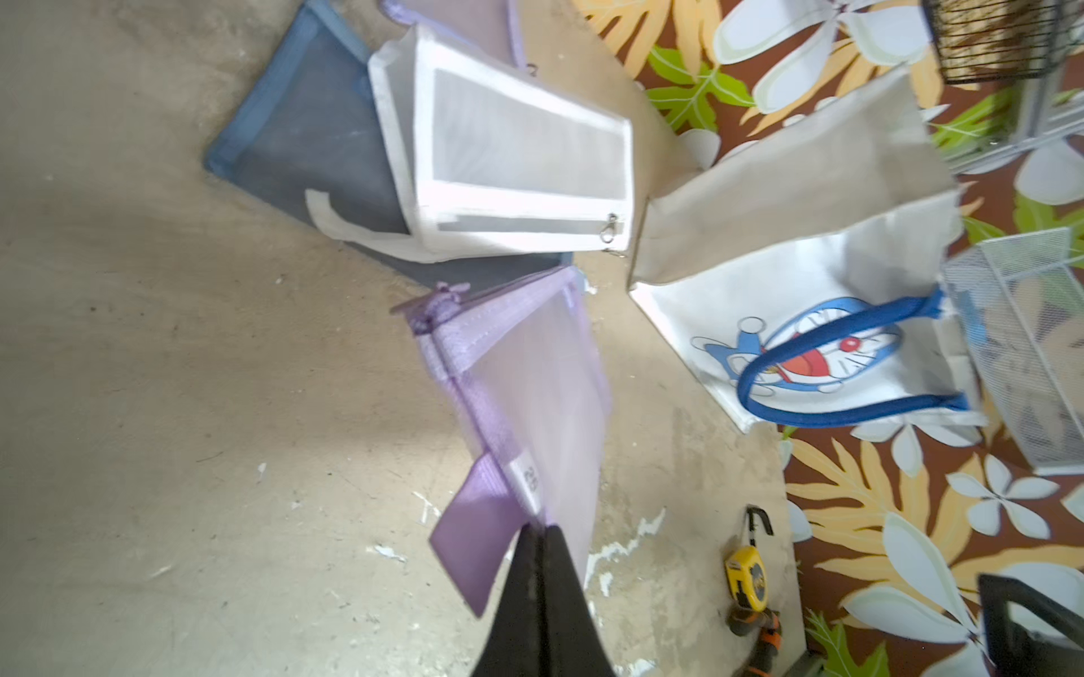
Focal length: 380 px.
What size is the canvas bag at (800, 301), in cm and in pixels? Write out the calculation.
Real size: about 29.0 cm
Edges: (781, 130), (815, 426)
Size in the image = sqrt((815 - 781)^2 + (426 - 130)^2) = 298 px
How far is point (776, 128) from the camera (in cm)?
60.1
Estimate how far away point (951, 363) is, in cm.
31.3
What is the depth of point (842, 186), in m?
0.309
